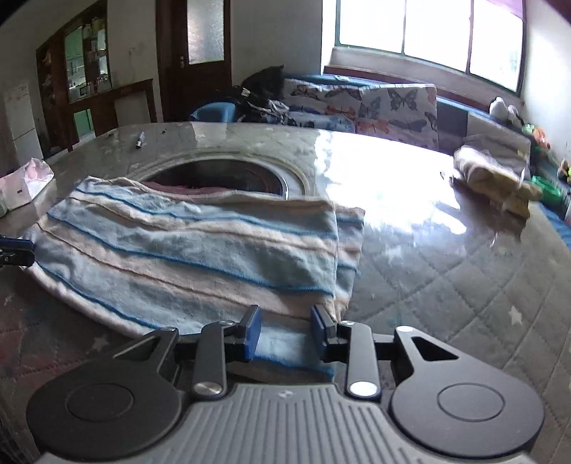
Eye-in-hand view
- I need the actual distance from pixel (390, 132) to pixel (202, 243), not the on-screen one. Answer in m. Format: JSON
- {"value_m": 1.738}
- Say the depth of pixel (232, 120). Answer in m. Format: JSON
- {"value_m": 1.447}
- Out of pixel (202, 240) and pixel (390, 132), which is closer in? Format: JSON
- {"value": "pixel (202, 240)"}
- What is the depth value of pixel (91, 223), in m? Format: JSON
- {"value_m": 0.247}
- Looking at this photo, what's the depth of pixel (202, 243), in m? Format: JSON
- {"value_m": 0.222}
